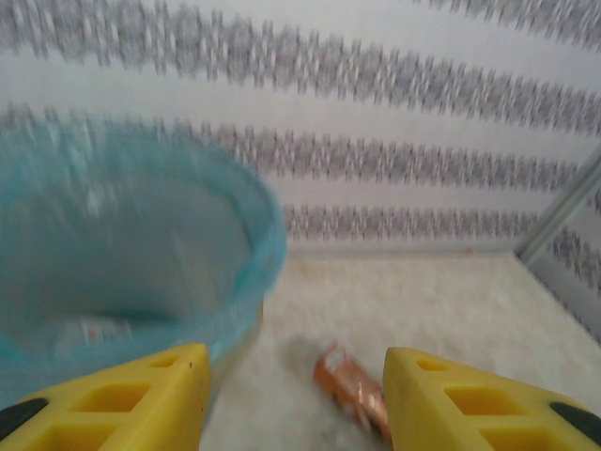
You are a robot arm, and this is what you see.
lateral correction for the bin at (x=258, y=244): Left.
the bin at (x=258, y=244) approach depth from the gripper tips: 0.171 m.
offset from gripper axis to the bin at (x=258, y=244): 0.028 m to the left / 0.059 m down.
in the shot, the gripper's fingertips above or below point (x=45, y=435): Above.
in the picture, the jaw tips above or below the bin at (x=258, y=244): Below.
